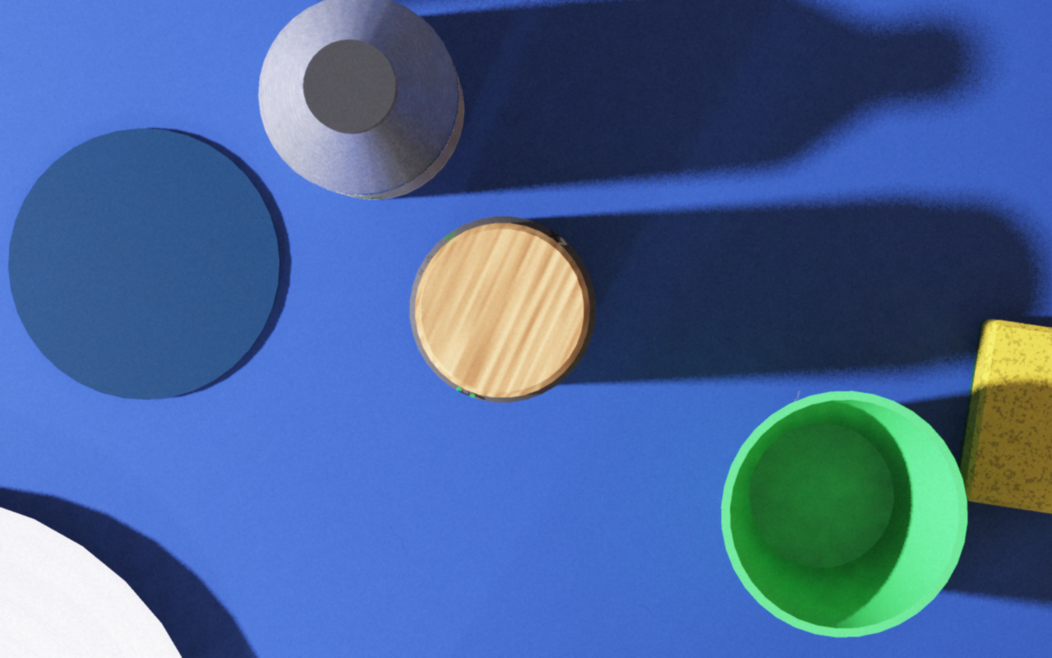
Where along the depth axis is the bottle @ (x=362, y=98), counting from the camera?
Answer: 102.1 cm
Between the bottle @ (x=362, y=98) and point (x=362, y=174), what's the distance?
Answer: 5.0 cm
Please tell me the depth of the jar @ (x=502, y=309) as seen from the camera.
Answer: 105.4 cm
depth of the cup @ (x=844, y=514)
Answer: 119.9 cm
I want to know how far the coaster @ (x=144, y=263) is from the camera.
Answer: 119.7 cm
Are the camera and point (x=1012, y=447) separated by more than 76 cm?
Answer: Yes
